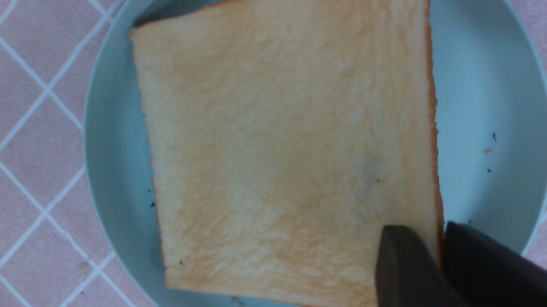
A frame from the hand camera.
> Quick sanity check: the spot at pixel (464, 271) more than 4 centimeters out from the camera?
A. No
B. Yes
B. Yes
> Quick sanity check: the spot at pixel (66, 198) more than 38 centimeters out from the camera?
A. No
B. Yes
A. No
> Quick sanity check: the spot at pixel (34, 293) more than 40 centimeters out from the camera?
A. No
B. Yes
A. No
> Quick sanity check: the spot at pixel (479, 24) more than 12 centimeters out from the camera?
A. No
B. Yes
B. Yes
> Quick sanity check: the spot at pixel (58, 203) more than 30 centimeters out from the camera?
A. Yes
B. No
B. No
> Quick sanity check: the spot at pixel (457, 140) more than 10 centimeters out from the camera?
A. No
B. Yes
B. Yes
